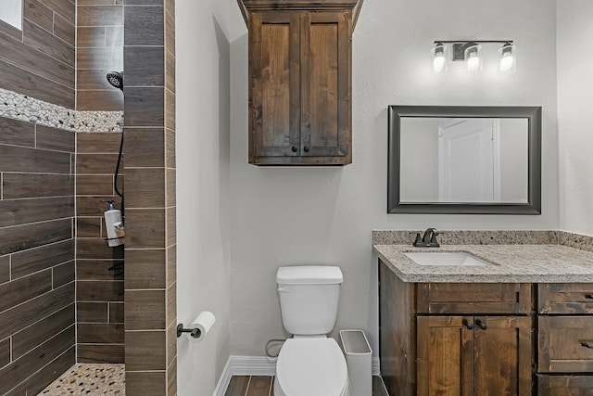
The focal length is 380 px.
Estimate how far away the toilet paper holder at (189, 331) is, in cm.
155.1
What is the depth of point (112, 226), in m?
1.950
